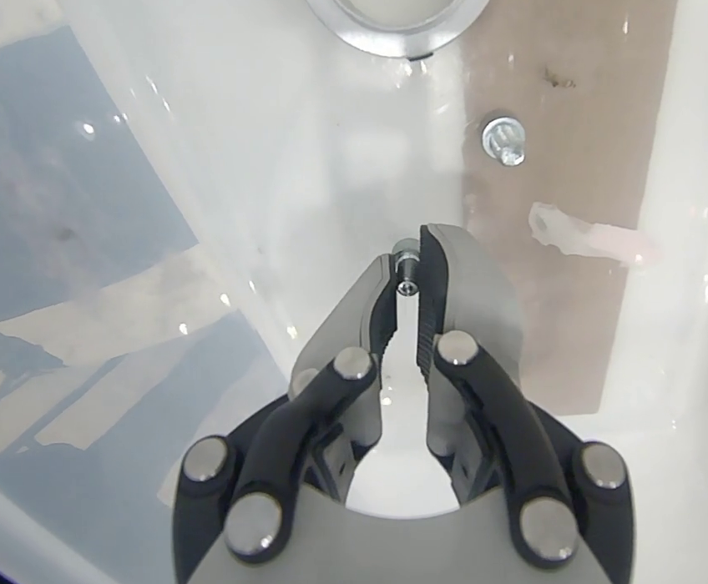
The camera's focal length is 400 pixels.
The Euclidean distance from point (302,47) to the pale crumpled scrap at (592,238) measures 11.3 centimeters.
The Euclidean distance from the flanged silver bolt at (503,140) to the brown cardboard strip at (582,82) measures 2.7 centimeters.
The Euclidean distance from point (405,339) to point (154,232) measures 10.0 centimeters.
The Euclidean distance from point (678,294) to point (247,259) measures 16.4 centimeters.
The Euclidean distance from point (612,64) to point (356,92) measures 7.3 centimeters.
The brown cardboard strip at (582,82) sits 10.3 centimeters from the camera.
